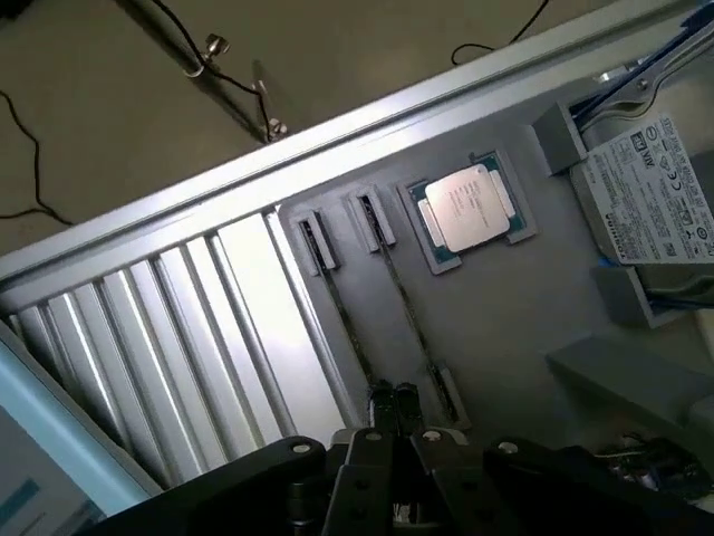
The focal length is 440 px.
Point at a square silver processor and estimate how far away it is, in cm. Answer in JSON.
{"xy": [466, 209], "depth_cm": 24.5}
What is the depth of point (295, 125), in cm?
112.6
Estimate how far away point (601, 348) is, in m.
0.228
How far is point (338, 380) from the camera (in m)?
0.272
